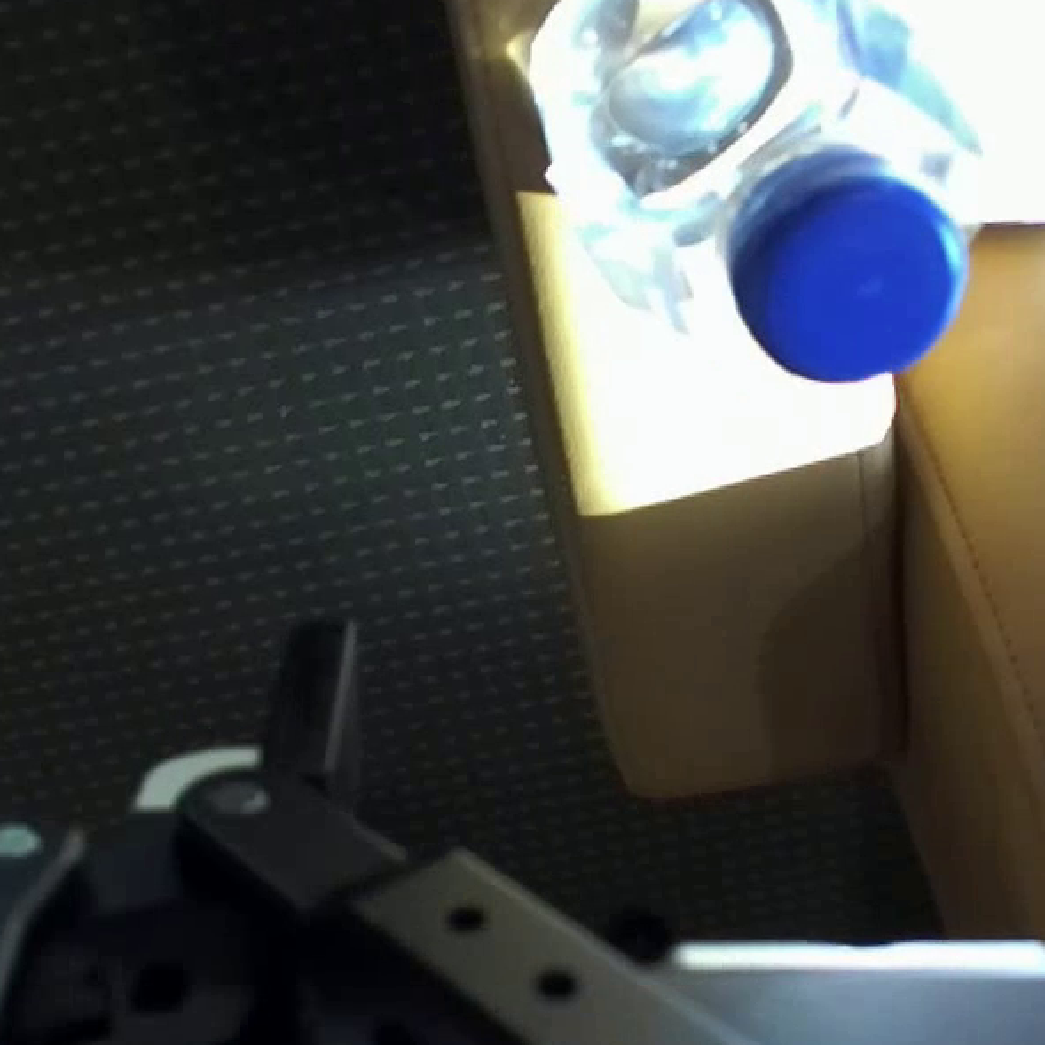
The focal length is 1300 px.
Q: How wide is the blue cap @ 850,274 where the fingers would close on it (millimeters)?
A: The blue cap @ 850,274: about 28mm.
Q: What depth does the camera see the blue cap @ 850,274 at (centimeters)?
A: Somewhere near 17cm.
